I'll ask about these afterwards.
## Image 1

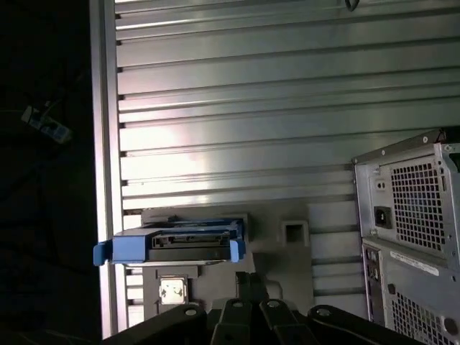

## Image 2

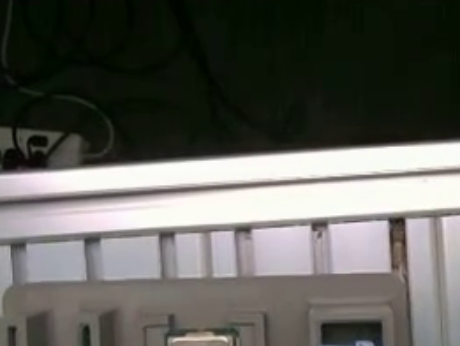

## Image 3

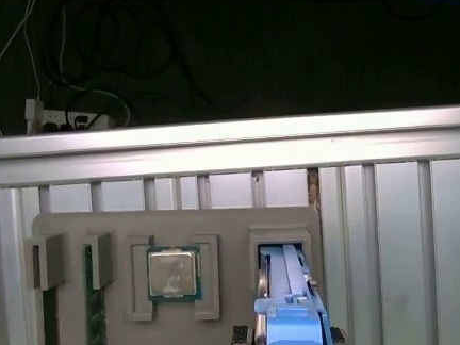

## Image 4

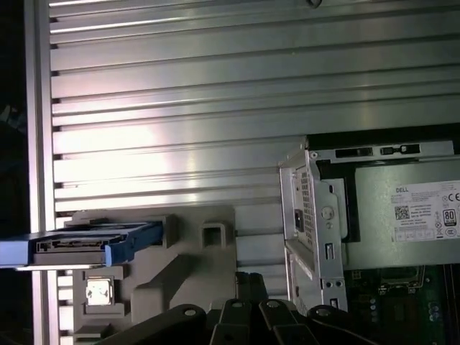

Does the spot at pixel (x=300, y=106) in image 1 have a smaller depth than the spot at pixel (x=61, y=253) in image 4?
no
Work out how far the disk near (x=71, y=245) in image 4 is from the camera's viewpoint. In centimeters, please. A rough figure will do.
23 cm
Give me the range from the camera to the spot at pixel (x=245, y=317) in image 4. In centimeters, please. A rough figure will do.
10 cm
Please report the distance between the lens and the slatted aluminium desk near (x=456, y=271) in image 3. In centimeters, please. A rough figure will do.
29 cm
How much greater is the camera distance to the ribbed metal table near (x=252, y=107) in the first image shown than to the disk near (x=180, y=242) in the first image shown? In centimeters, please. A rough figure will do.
16 cm
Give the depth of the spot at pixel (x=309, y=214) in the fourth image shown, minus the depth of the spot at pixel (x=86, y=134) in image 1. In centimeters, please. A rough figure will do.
-99 cm
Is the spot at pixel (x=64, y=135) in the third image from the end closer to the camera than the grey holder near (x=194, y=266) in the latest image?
no
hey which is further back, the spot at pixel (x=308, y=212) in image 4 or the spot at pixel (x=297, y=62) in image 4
the spot at pixel (x=297, y=62) in image 4
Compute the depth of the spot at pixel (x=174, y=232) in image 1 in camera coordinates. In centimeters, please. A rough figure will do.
24 cm
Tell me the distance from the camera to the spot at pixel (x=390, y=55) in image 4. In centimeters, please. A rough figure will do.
38 cm
